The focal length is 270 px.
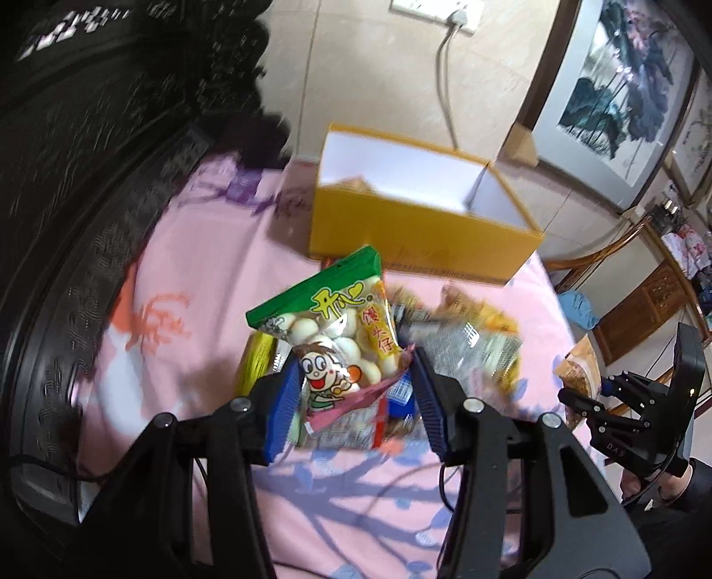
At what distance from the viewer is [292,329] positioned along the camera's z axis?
0.115m

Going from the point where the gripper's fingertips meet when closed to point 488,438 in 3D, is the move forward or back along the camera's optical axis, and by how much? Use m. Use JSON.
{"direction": "back", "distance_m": 0.073}

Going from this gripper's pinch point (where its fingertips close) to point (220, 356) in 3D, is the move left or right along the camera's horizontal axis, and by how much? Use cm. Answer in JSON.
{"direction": "left", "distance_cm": 14.3}

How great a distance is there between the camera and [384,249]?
34.7 cm

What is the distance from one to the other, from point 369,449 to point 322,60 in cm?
61.6

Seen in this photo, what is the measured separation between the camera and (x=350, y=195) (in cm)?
28.3

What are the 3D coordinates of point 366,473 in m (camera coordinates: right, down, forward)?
(0.010, 0.181, 0.216)

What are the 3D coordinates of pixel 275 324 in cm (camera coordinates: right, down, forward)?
(-3.5, 1.8, 11.7)

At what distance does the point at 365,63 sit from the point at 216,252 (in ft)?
1.448

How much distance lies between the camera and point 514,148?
498 mm

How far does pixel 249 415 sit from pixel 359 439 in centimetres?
17.3

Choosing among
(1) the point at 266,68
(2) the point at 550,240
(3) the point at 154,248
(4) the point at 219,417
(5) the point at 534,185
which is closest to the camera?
(4) the point at 219,417

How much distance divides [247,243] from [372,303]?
299 millimetres

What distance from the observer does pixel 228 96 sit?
368mm

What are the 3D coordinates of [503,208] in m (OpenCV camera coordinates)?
(0.263, -0.133, 0.420)

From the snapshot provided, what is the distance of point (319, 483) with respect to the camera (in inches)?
7.99

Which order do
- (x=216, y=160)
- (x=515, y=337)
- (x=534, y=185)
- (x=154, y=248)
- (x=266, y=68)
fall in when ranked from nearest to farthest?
(x=515, y=337), (x=154, y=248), (x=266, y=68), (x=216, y=160), (x=534, y=185)

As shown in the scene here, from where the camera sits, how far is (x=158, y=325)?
0.243m

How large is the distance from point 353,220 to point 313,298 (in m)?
0.209

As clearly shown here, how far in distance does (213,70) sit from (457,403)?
55.1 cm

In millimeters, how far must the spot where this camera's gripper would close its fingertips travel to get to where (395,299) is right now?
211

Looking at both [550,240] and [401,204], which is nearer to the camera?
[401,204]

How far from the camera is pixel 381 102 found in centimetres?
47.1

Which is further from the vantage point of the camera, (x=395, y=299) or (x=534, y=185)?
(x=534, y=185)

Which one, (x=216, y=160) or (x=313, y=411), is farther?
(x=216, y=160)

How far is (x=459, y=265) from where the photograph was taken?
371 millimetres

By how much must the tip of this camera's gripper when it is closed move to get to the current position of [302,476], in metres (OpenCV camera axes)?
(-0.048, 0.143, 0.073)
